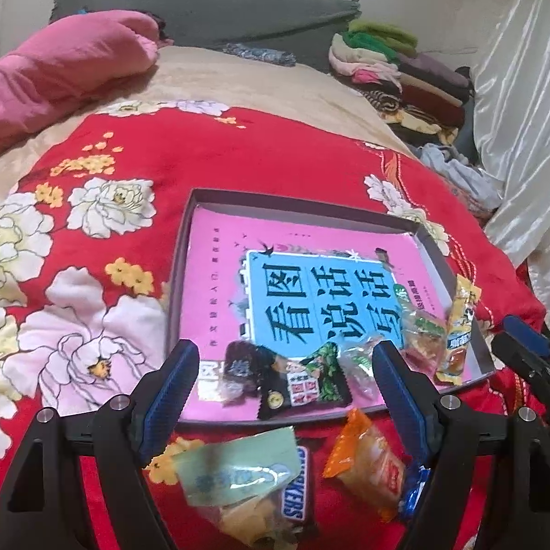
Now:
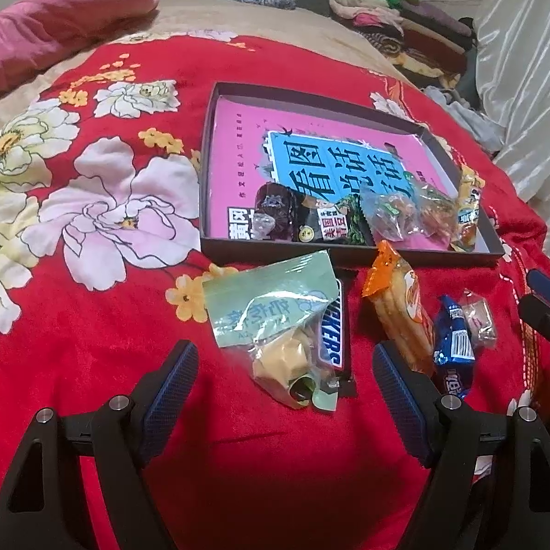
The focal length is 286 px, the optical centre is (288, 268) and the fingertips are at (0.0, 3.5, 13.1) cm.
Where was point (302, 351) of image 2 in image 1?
[262, 521]
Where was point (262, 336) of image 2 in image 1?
[227, 501]
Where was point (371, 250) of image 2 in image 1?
[341, 416]
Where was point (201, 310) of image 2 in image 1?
[171, 475]
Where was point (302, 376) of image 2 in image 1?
[263, 536]
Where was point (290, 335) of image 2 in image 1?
[253, 505]
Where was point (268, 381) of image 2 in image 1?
[233, 536]
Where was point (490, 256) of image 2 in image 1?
[480, 379]
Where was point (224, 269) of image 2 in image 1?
[191, 442]
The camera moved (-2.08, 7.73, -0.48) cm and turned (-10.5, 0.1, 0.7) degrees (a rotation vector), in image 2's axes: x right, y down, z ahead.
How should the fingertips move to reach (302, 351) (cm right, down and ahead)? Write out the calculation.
Match in image 1: (262, 521)
Lens distortion: too large to triangulate
Estimated depth ~ 14.3 cm
Right of the camera = (x - centre x) * depth / focal length = (302 - 288) * 14.3 / 286 = 0.7 cm
Down from the camera = (y - centre y) * depth / focal length = (351 - 268) * 14.3 / 286 = 4.2 cm
From the fingertips = (right, down, depth) - fingertips = (0.7, 4.2, 14.3) - (0.0, 3.5, 13.1) = (0.7, 0.7, 1.2) cm
Between the fingers? maybe
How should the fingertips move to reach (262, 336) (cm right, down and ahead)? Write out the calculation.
Match in image 1: (227, 501)
Lens distortion: too large to triangulate
Estimated depth ~ 15.2 cm
Right of the camera = (x - centre x) * depth / focal length = (262 - 288) * 15.2 / 286 = -1.4 cm
Down from the camera = (y - centre y) * depth / focal length = (336 - 268) * 15.2 / 286 = 3.6 cm
From the fingertips = (right, down, depth) - fingertips = (-1.4, 3.6, 15.2) - (0.0, 3.5, 13.1) = (-1.4, 0.1, 2.1) cm
Between the fingers? no
